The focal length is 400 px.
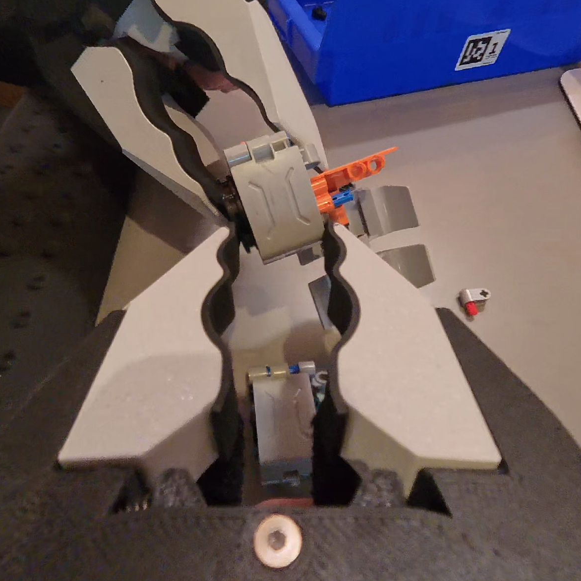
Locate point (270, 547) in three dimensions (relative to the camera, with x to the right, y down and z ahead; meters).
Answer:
(-0.003, 0.032, 0.053)

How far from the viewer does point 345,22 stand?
26.3cm

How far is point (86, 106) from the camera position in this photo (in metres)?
0.163

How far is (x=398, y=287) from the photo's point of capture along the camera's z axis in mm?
102

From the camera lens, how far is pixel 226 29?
0.140 m

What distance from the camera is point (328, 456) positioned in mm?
176

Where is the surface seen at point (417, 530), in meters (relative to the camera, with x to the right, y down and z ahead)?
(0.016, 0.030, 0.053)

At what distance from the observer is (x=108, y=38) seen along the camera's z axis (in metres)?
0.164

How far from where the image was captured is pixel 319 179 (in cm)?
14.5

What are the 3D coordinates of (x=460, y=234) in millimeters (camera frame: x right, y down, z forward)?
(111, -38, 260)

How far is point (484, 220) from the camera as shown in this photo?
267mm

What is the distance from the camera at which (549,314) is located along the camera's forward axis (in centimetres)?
23.1
